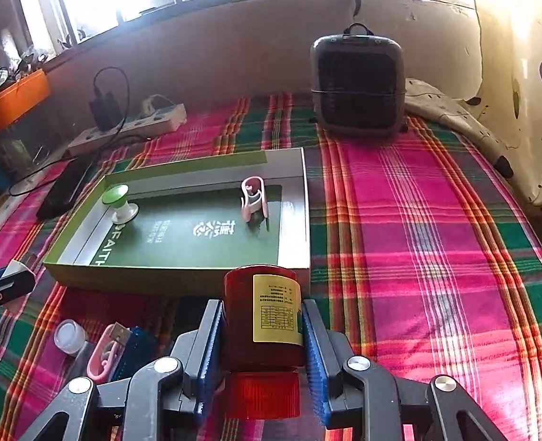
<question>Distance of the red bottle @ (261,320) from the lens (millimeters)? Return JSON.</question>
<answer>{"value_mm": 95}</answer>
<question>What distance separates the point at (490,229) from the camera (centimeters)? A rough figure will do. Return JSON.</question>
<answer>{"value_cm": 22}</answer>
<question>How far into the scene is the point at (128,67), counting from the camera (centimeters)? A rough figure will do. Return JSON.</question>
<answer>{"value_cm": 50}</answer>
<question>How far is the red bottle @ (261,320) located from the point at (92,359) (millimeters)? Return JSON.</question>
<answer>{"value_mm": 156}</answer>
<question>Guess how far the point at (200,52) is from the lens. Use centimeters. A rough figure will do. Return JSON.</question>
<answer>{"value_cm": 48}</answer>
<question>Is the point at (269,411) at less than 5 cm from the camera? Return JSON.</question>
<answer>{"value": false}</answer>
